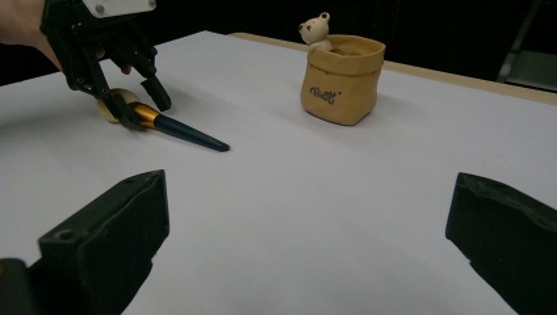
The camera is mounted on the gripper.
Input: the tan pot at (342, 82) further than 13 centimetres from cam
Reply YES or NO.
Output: YES
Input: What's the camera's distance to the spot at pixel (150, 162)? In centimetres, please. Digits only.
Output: 28.1
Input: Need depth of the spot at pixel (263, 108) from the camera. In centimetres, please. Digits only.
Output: 35.4
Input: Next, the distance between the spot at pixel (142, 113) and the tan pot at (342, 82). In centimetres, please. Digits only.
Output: 22.1
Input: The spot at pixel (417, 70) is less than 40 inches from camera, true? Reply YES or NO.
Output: YES
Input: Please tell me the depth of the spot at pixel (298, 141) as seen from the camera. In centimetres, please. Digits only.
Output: 29.4
